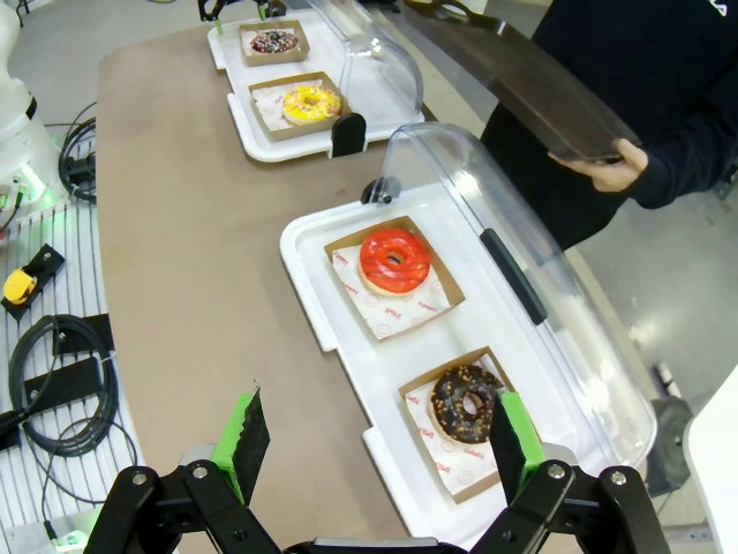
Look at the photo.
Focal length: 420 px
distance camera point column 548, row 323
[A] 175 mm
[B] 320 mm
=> [B] 320 mm
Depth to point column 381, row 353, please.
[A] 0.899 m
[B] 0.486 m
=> [B] 0.486 m
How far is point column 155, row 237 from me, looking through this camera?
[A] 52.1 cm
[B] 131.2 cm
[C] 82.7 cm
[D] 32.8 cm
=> [A] 52.1 cm
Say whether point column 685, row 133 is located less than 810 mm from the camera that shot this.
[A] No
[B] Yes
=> [B] Yes
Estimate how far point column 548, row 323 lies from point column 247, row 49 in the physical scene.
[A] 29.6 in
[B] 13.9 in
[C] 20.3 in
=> [A] 29.6 in
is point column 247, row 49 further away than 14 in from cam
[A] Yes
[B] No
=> [A] Yes
